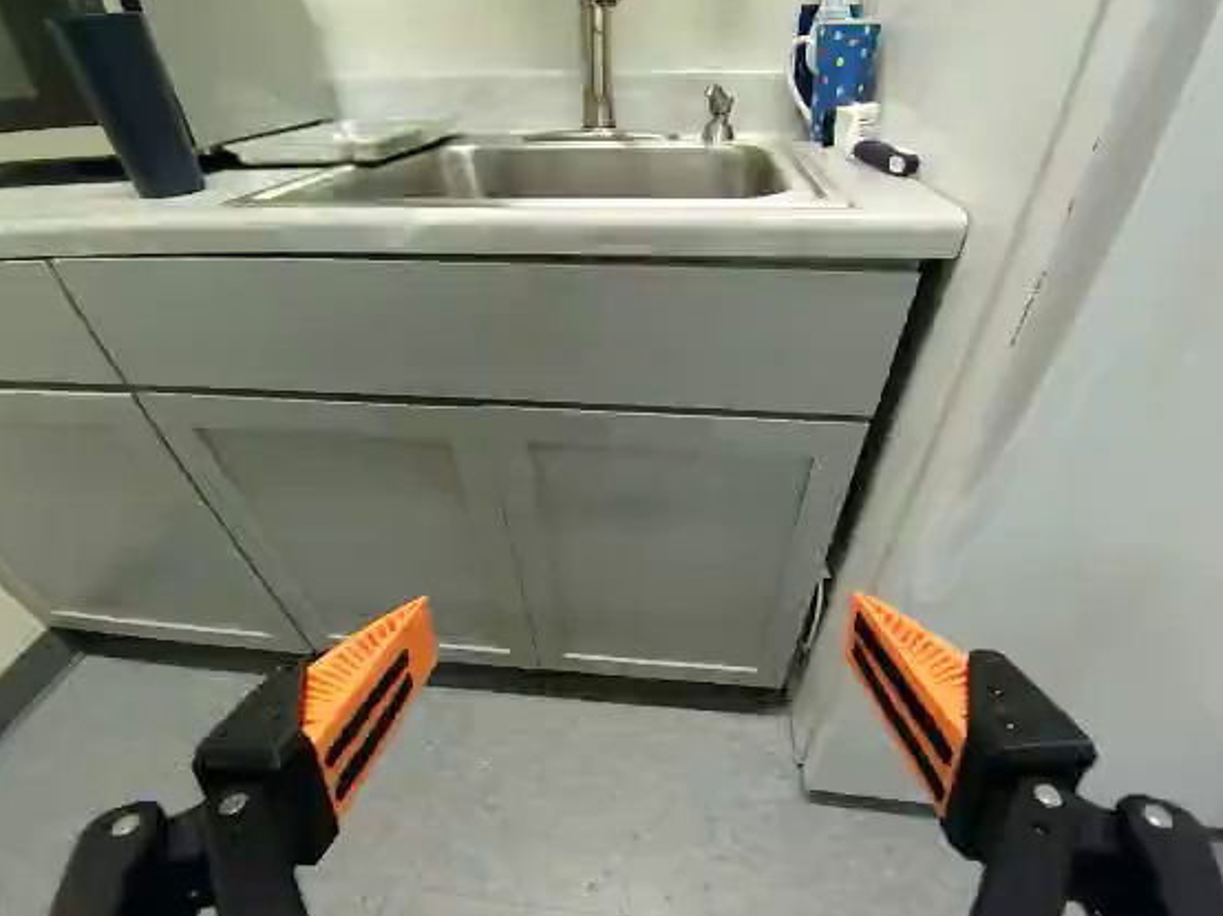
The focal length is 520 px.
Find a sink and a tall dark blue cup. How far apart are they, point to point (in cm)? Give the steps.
Sink: pixel (570, 171), depth ≈ 83.8 cm
Tall dark blue cup: pixel (133, 104), depth ≈ 51.1 cm
Offset in the image plane ≈ 42.7 cm
Depth offset = 83.8 - 51.1 = 32.7 cm
Straight-line distance = √(offset in the image plane² + depth offset²) = √(42.7² + 32.7²) = 53.8 cm
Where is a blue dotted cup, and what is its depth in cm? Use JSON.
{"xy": [846, 78], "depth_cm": 71.6}
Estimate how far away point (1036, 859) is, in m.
0.091
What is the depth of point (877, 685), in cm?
15.6
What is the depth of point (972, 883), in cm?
73.3
